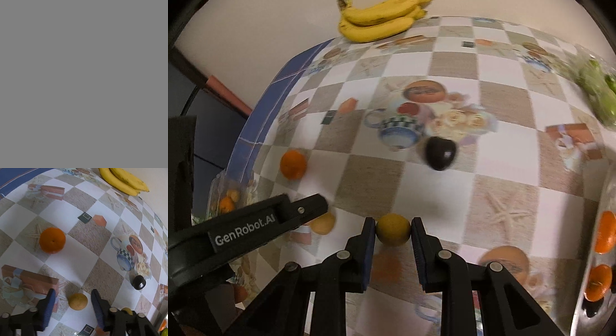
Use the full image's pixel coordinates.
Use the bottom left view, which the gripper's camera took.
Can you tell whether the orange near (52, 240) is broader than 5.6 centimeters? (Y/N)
N
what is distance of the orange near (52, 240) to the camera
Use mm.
120 millimeters
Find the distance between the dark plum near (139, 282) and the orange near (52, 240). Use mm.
167 millimeters
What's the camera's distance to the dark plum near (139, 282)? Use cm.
15.2 centimeters
